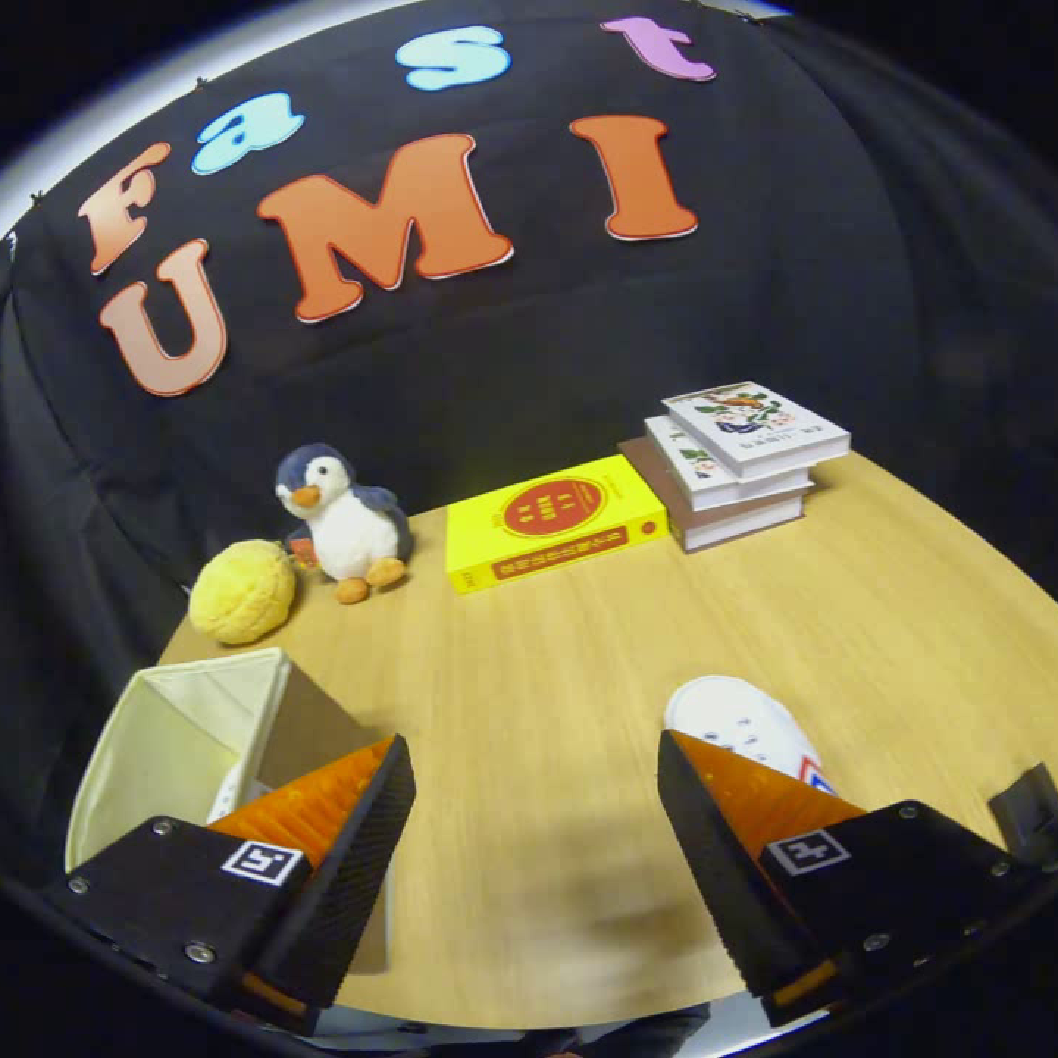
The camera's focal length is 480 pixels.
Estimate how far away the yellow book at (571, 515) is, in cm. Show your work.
Real size ≈ 26.2 cm
Edge pixels: (447, 550), (653, 493)
Size in the image = √((653 − 447)² + (550 − 493)²) = 214 px
Distance from the camera = focal length × real size ÷ size in the image = 480 × 26.2 ÷ 214 = 58.8 cm
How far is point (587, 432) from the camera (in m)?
0.803
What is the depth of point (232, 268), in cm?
56.8
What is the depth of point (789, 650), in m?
0.363
